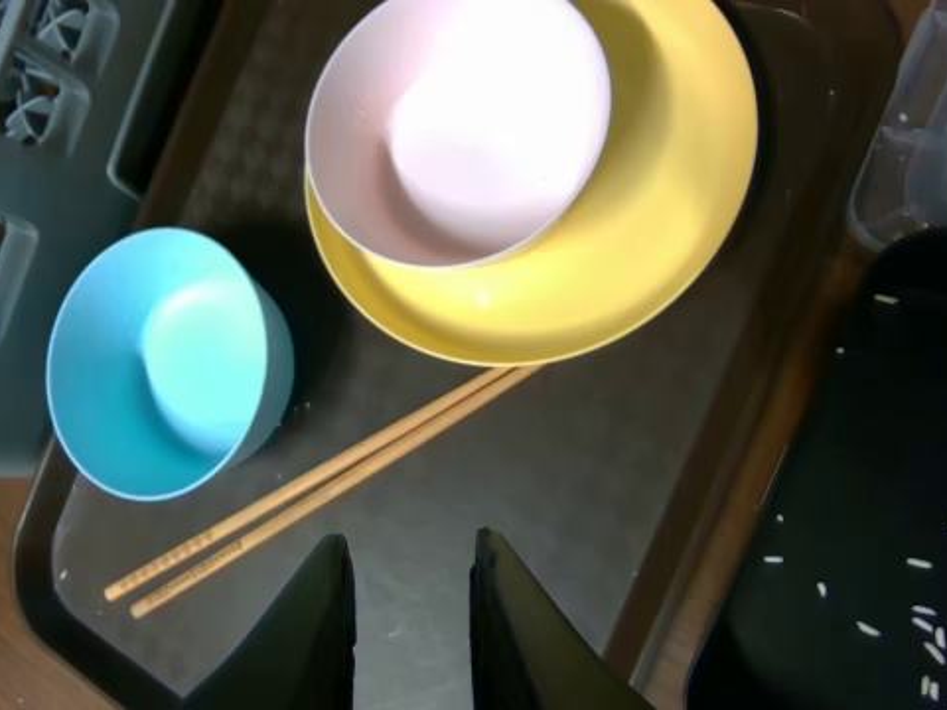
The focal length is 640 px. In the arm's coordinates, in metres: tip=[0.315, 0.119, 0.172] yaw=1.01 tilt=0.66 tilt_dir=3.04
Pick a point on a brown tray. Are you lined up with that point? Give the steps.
Brown tray: at (586, 464)
Spot straight below the gripper: (544, 503)
Offset right in the image ≈ 0.017 m
Offset up in the image ≈ 0.016 m
Image right, in the arm's axes = (cos(yaw), sin(yaw)) = (cos(1.01), sin(1.01)) = (0.532, 0.847)
Image up, in the arm's axes = (-sin(yaw), cos(yaw)) = (-0.847, 0.532)
Move = offset right × image right + offset up × image up = 0.017 × (0.532, 0.847) + 0.016 × (-0.847, 0.532) = (-0.005, 0.023) m
Target = tip + move = (0.315, 0.119) + (-0.005, 0.023) = (0.310, 0.142) m
Length of the move = √((-0.005)² + 0.023²) = 0.024 m
Lined up (within 0.02 m)? 0.024 ≥ 0.02, so no
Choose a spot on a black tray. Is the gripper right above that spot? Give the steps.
Black tray: at (892, 466)
Spot straight below the gripper: (544, 503)
Offset right in the image ≈ 0.122 m
Offset up in the image ≈ 0.015 m
Image right, in the arm's axes = (cos(yaw), sin(yaw)) = (cos(1.01), sin(1.01)) = (0.532, 0.847)
Image up, in the arm's axes = (-sin(yaw), cos(yaw)) = (-0.847, 0.532)
Move = offset right × image right + offset up × image up = 0.122 × (0.532, 0.847) + 0.015 × (-0.847, 0.532) = (0.052, 0.111) m
Target = tip + move = (0.315, 0.119) + (0.052, 0.111) = (0.367, 0.230) m
Length of the move = √(0.052² + 0.111²) = 0.123 m
Lined up (within 0.02 m)? 0.123 ≥ 0.02, so no
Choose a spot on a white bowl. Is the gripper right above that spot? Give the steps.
White bowl: at (458, 111)
Spot straight below the gripper: (544, 503)
Offset right in the image ≈ -0.032 m
Offset up in the image ≈ 0.173 m
Image right, in the arm's axes = (cos(yaw), sin(yaw)) = (cos(1.01), sin(1.01)) = (0.532, 0.847)
Image up, in the arm's axes = (-sin(yaw), cos(yaw)) = (-0.847, 0.532)
Move = offset right × image right + offset up × image up = -0.032 × (0.532, 0.847) + 0.173 × (-0.847, 0.532) = (-0.164, 0.065) m
Target = tip + move = (0.315, 0.119) + (-0.164, 0.065) = (0.151, 0.184) m
Length of the move = √((-0.164)² + 0.065²) = 0.176 m
Lined up (within 0.02 m)? 0.176 ≥ 0.02, so no
